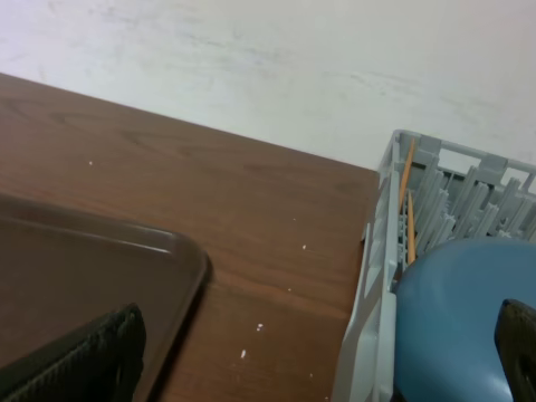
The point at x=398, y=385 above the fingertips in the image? No.
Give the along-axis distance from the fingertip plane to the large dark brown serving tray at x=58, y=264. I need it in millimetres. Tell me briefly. It's 180 mm.
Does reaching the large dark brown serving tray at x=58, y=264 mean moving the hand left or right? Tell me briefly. Hmm, left.
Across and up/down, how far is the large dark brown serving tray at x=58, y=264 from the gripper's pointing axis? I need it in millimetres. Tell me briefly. Move 215 mm to the left and 104 mm down.
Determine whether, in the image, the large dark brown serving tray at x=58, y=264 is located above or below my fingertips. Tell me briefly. The large dark brown serving tray at x=58, y=264 appears above the fingertips in the image.
